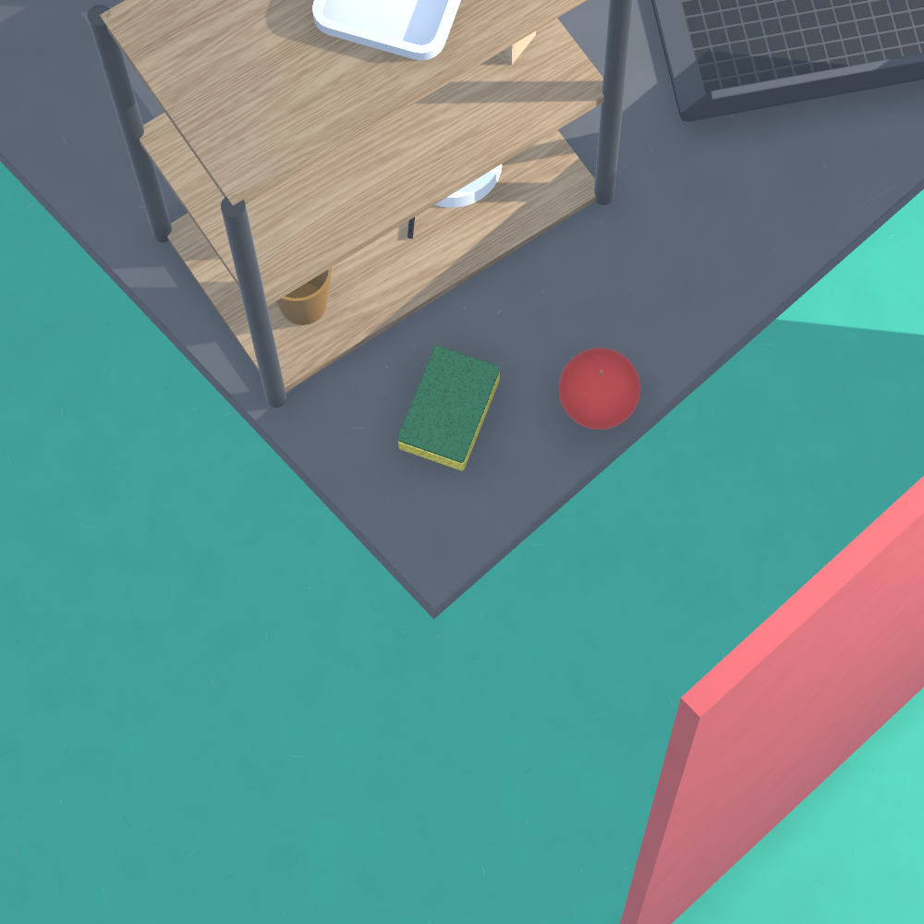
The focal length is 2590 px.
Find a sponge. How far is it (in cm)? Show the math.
Pixel: (449, 407)
Edges: (428, 458), (469, 356)
Size in pixels = √((469 − 428)² + (458 − 356)²) = 110 px
Physical size ≈ 10.9 cm
Depth = focal length × physical size ÷ size in pixels = 2590 × 10.9 ÷ 110 = 256.6 cm
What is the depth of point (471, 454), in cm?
251.9
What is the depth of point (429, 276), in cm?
257.0
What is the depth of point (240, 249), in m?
2.183
